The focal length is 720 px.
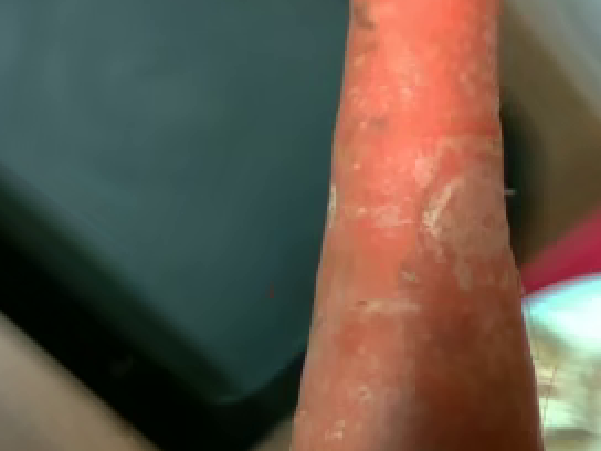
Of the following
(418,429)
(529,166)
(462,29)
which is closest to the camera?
(418,429)

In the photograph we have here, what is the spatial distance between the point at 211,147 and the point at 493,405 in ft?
0.727

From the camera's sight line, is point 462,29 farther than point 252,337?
No

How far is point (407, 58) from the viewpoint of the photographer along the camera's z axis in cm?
11.4

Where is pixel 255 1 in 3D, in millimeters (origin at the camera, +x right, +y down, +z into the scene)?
(-15, -83, 279)

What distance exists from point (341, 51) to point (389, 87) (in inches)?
6.72

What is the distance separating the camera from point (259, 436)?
1.041ft

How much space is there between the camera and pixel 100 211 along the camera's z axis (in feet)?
1.002

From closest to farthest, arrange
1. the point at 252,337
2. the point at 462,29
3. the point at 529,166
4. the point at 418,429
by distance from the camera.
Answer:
1. the point at 418,429
2. the point at 462,29
3. the point at 529,166
4. the point at 252,337

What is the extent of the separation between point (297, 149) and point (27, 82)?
106 millimetres

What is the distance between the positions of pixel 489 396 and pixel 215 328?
0.759 ft

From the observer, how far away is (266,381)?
1.018 feet

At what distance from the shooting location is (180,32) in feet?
0.937

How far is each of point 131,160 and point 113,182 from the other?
0.039ft

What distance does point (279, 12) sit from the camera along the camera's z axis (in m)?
0.278

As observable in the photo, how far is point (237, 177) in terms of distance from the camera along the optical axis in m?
0.294

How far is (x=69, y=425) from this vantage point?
32.9 centimetres

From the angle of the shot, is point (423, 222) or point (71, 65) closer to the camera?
point (423, 222)

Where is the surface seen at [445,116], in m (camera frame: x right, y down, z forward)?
(0.022, -0.016, 0.107)

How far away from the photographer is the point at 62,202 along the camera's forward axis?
0.307m

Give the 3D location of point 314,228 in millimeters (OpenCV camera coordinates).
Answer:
(7, 2, 293)

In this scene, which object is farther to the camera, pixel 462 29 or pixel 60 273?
pixel 60 273

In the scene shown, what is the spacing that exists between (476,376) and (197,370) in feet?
0.788
